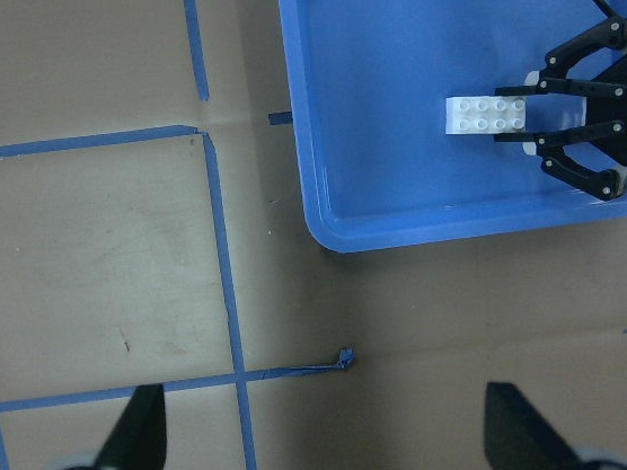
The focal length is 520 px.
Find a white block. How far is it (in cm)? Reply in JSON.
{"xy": [470, 114], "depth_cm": 45.3}
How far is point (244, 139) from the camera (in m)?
0.471
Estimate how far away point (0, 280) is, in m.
0.482
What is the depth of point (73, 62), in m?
0.457
